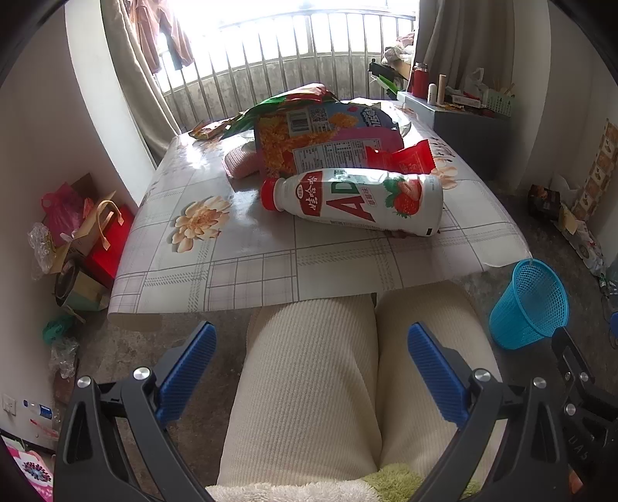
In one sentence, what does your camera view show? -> It shows a seated person's legs at a cloth-covered table holding a bottle and snack packages, with your two blue-padded grippers in the foreground.
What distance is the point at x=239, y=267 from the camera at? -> Somewhere near 0.187 m.
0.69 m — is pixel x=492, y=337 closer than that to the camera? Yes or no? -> yes
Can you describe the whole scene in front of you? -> A person in cream ribbed trousers is sitting at a table with a floral, checked cover, and a white bottle with a strawberry picture lies on its side there beside some colourful packages. Behind the table are a metal railing and grey curtains, with bright light coming in. A blue basket stands on the floor to the right, and bags and boxes are piled on the left.
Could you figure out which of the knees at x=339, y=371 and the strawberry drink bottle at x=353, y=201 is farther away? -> Looks like the strawberry drink bottle.
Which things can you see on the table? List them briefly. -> A white bottle, snack packages, a red packet
